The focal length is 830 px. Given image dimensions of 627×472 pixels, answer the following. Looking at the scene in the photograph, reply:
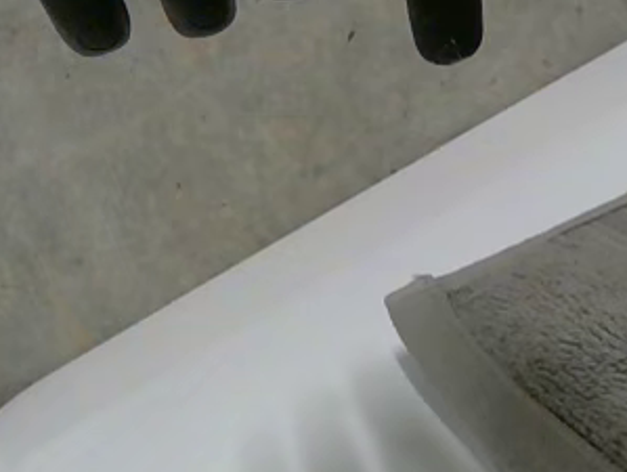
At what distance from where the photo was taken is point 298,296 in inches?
17.79

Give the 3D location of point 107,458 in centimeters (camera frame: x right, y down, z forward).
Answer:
(-9.0, 10.0, 38.4)

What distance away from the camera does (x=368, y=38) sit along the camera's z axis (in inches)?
22.95

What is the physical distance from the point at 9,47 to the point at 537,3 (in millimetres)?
360

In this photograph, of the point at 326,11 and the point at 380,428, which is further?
the point at 326,11

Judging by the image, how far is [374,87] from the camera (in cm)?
59.0

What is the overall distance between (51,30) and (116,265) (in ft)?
0.523

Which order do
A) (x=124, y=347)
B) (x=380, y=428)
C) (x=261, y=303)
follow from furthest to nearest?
(x=124, y=347) → (x=261, y=303) → (x=380, y=428)

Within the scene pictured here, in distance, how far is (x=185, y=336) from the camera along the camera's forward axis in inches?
19.59

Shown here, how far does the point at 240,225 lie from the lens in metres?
0.600

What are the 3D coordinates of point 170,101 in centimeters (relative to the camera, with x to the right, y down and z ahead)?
(-9.4, -9.0, 57.7)

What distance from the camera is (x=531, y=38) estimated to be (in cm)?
59.5

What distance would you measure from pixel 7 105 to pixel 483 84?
1.057 feet

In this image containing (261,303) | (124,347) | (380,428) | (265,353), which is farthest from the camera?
(124,347)

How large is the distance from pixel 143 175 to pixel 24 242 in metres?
0.090

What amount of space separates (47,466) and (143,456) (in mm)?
82

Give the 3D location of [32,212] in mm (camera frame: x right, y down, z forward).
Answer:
(-184, -15, 583)

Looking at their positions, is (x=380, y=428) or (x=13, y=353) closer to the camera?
(x=380, y=428)

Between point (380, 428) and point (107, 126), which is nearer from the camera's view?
point (380, 428)

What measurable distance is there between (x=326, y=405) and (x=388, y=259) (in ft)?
0.423

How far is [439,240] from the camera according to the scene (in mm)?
414

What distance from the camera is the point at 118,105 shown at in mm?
575

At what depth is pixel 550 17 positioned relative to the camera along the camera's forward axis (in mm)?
593
